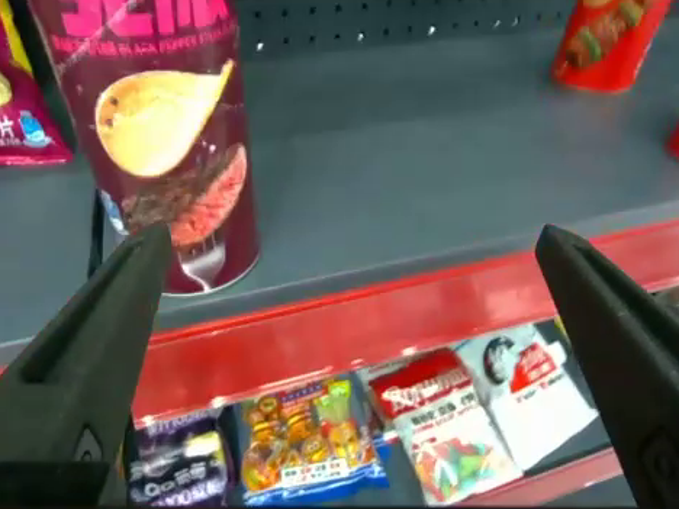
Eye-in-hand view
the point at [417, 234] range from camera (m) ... 0.250
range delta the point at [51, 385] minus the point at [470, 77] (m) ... -0.342
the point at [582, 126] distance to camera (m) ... 0.354
